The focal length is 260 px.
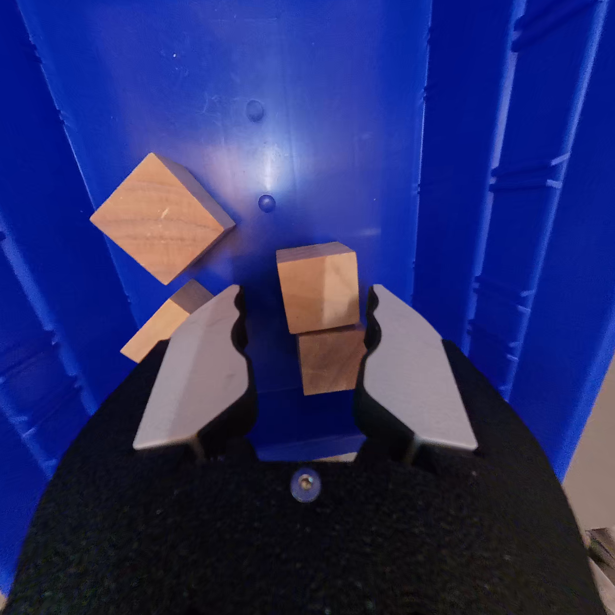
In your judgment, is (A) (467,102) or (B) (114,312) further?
(B) (114,312)

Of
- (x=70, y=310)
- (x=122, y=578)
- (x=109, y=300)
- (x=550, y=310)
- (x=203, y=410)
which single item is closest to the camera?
(x=122, y=578)

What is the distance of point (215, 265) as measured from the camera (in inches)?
6.20

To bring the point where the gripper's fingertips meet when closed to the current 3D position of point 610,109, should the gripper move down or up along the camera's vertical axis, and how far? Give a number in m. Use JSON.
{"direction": "up", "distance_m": 0.045}

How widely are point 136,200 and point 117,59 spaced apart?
0.243 ft

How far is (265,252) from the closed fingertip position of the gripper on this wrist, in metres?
0.037

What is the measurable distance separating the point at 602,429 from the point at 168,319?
0.409 meters

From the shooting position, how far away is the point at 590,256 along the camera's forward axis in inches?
3.26

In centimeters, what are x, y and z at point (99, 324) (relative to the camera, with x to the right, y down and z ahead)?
(-10.8, 0.9, 13.4)

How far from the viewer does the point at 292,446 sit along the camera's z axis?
0.154 metres

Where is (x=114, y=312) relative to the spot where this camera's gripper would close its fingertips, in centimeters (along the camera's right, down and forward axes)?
(-10.8, 1.3, 0.2)

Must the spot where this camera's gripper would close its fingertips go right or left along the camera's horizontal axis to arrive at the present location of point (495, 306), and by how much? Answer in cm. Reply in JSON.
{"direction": "right", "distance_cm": 8.7}

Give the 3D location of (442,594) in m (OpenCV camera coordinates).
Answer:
(0.020, 0.042, 0.037)

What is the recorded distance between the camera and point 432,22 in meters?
0.126

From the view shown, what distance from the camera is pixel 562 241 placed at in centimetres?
9.0

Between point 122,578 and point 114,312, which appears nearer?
point 122,578

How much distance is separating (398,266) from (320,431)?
0.118m

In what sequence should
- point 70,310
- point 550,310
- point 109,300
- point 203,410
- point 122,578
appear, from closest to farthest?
point 122,578, point 203,410, point 550,310, point 70,310, point 109,300

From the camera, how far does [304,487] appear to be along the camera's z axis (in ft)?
0.173

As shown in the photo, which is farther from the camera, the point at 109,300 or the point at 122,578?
the point at 109,300

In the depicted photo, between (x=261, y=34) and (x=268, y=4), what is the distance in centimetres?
1.1

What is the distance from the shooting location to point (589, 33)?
0.074 metres

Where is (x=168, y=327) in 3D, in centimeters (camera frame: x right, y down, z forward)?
(-6.8, 1.0, 12.7)

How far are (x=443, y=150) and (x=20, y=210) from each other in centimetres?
19.0

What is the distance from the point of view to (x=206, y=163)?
0.138 metres

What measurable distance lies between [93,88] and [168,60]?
1.50 inches

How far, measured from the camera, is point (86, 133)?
0.417ft
